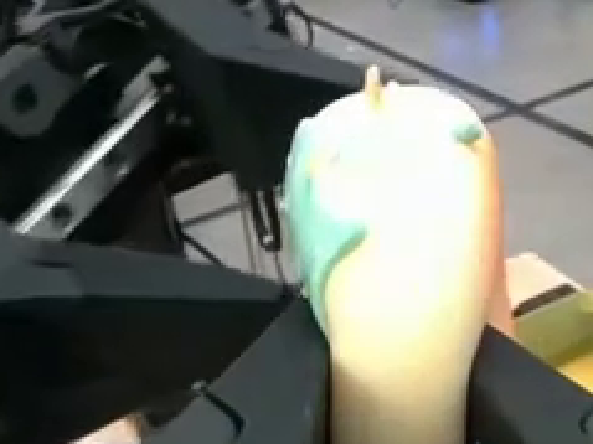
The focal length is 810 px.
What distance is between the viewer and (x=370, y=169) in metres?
0.10

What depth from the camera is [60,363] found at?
0.15 metres

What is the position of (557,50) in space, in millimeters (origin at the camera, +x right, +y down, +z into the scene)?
(1251, -822, 3835)

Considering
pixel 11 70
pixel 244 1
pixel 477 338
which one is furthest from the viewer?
pixel 244 1

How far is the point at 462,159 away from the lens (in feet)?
0.33

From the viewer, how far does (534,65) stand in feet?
12.29

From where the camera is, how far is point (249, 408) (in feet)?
0.24

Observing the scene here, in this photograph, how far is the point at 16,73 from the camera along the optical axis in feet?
0.63

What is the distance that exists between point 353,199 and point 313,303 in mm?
14

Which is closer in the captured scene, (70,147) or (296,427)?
(296,427)

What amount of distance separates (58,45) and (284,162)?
0.207ft

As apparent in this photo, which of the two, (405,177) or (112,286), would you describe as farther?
(112,286)

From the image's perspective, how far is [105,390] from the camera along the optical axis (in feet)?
0.52

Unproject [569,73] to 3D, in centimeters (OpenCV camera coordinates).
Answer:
(122.9, -67.0, 359.9)

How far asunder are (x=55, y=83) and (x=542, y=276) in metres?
0.75

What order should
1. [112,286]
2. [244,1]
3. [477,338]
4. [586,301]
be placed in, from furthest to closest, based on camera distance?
[586,301] > [244,1] > [112,286] > [477,338]

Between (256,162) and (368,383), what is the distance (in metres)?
0.13

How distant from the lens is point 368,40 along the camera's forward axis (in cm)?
462.7

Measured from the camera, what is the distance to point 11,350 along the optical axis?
152mm

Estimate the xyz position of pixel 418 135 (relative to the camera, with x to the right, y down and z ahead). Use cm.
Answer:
(1.6, -1.1, 10.4)

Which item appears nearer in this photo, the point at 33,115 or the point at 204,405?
the point at 204,405
